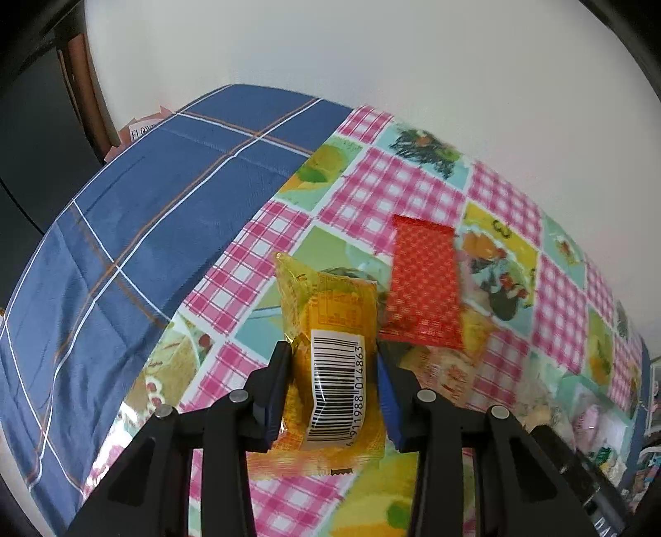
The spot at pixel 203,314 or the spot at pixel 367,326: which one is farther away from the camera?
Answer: The spot at pixel 203,314, it's more distant.
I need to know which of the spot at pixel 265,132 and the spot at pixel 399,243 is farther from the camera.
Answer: The spot at pixel 265,132 is deeper.
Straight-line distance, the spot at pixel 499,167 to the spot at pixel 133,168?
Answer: Around 48.7 centimeters.
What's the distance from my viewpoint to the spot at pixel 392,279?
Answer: I'd estimate 17.2 centimeters.
